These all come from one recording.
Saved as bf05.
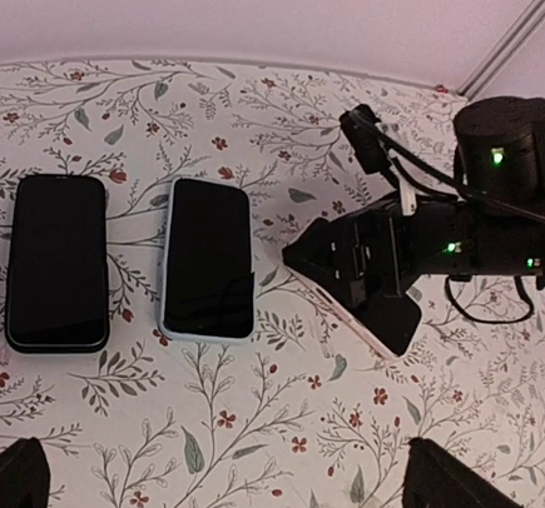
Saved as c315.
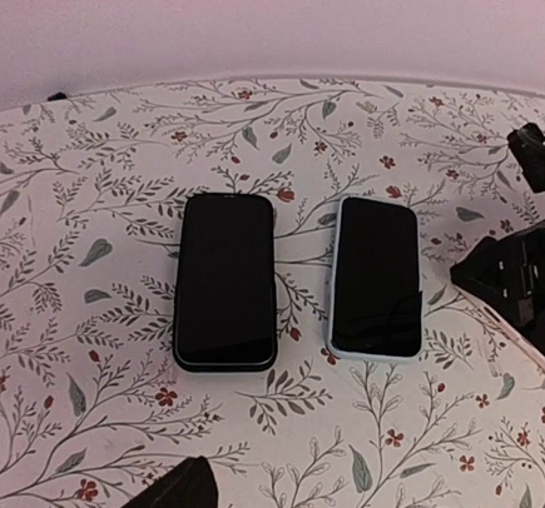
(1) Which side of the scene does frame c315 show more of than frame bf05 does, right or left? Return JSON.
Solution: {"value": "left"}
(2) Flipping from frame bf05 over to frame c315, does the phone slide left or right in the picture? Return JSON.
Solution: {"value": "right"}
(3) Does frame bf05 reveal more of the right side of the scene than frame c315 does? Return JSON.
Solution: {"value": "yes"}
